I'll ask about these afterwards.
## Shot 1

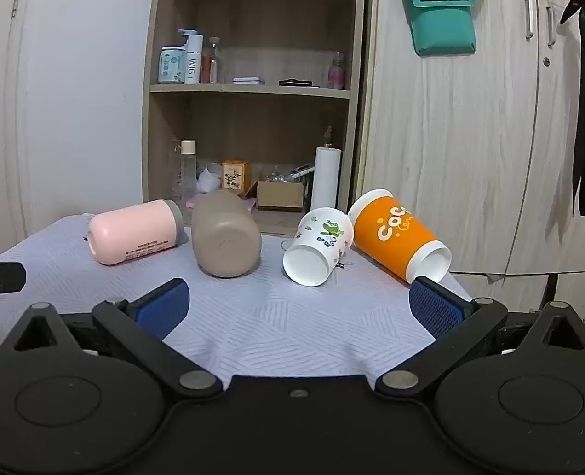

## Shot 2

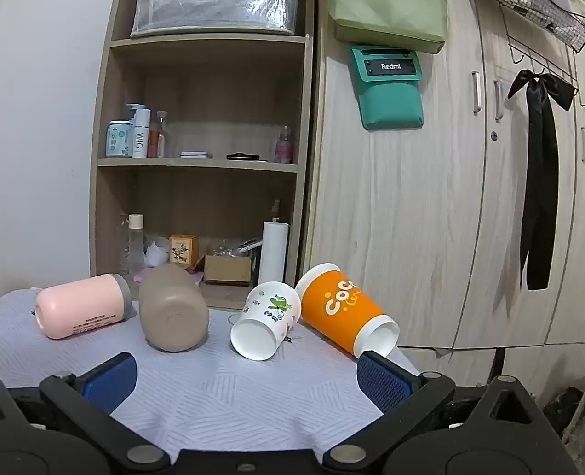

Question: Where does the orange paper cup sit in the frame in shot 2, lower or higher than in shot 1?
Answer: lower

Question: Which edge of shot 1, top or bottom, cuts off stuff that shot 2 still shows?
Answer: top

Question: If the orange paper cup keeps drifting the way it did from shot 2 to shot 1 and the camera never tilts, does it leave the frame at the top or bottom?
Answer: top

